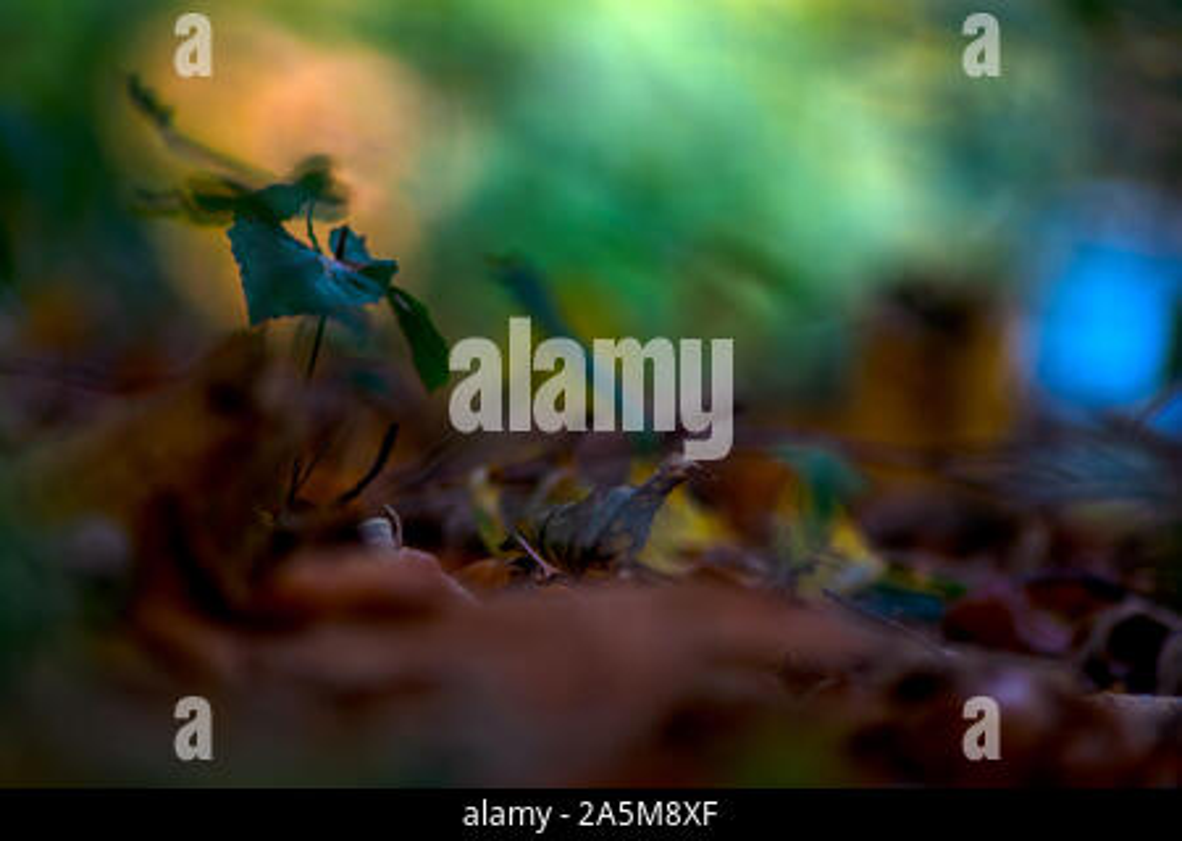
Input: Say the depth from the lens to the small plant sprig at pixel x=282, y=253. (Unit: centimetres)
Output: 49.6cm
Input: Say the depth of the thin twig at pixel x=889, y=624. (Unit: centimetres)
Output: 50.5cm
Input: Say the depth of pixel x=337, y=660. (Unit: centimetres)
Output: 40.7cm
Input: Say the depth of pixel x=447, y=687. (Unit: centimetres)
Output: 40.4cm
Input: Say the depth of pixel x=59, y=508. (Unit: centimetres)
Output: 45.2cm
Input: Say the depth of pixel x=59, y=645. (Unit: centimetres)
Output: 40.0cm
